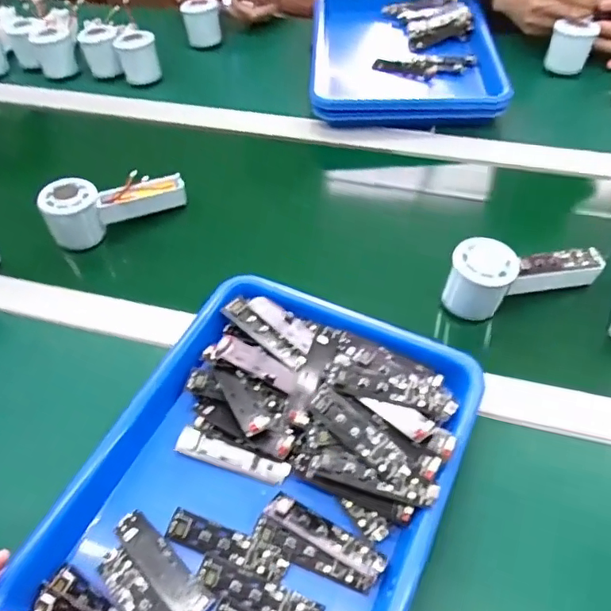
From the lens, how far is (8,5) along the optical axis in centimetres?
91.7

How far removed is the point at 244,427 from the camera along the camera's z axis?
1.358ft

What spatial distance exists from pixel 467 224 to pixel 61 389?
931 millimetres

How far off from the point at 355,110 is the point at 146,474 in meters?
0.515

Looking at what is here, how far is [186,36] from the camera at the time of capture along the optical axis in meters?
0.887

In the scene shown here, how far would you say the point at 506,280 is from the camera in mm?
478

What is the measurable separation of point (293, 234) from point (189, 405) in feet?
2.299

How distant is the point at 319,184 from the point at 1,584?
915 mm

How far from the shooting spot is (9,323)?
53.8cm

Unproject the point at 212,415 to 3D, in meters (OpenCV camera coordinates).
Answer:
(-0.077, 0.091, 0.440)

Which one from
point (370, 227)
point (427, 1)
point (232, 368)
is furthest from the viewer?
point (370, 227)

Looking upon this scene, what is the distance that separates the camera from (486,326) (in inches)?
21.75

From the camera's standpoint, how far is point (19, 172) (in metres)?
1.400

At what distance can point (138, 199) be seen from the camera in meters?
0.595

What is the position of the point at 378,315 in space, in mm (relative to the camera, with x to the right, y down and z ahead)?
(165, 23, 1202)

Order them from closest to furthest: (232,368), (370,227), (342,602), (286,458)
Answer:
(342,602) < (286,458) < (232,368) < (370,227)

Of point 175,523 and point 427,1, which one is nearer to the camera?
point 175,523

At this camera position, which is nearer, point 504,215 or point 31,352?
point 31,352

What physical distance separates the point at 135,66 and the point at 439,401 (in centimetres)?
67.3

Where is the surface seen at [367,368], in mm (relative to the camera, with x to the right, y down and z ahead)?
(51, 52, 433)

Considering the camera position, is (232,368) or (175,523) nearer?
(175,523)

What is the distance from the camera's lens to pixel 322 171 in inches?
43.74

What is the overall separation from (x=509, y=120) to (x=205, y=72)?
526 mm
